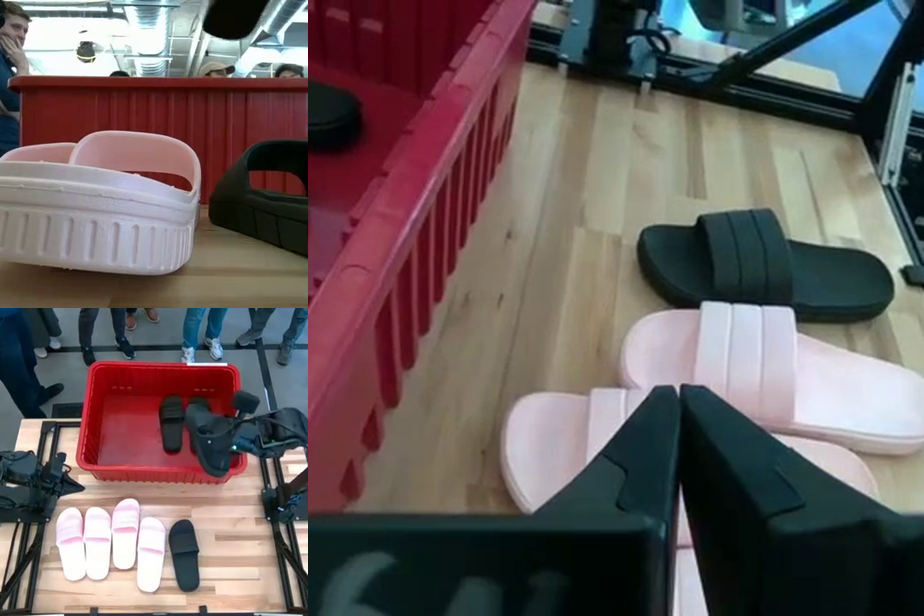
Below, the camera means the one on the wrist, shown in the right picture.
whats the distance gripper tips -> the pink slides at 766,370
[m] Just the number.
0.29

